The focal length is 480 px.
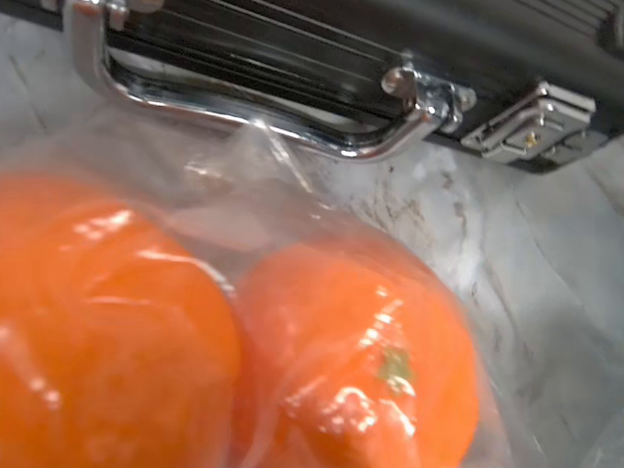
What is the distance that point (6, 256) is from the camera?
8.7 cm

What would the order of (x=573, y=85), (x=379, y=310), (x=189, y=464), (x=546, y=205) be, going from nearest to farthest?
(x=189, y=464)
(x=379, y=310)
(x=573, y=85)
(x=546, y=205)

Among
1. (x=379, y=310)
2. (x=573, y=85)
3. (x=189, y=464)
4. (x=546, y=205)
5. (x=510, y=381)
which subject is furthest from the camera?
(x=546, y=205)

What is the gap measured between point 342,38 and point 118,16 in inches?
2.38

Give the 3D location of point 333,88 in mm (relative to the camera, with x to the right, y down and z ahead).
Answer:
(7, -45, 160)

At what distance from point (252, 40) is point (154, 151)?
1.70 inches

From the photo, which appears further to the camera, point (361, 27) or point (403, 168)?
point (403, 168)

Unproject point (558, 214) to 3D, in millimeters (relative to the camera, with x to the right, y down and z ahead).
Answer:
(118, -8, 230)

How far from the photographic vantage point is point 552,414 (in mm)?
196

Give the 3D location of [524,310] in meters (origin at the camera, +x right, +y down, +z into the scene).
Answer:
(0.091, 0.031, 0.204)

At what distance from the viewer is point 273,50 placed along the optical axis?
143mm

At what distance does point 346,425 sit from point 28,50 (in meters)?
0.133

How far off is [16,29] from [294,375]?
12.5 centimetres

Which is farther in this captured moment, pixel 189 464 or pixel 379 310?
pixel 379 310

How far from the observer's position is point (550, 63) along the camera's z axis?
0.155m

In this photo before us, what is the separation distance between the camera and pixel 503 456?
7.06 inches

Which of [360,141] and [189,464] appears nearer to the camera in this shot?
[189,464]

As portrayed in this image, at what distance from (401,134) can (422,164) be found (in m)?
0.041

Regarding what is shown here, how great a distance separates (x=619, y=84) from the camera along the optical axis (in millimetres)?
167

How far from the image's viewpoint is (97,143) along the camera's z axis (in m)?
0.143

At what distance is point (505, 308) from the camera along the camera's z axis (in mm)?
199

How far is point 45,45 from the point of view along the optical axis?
145mm
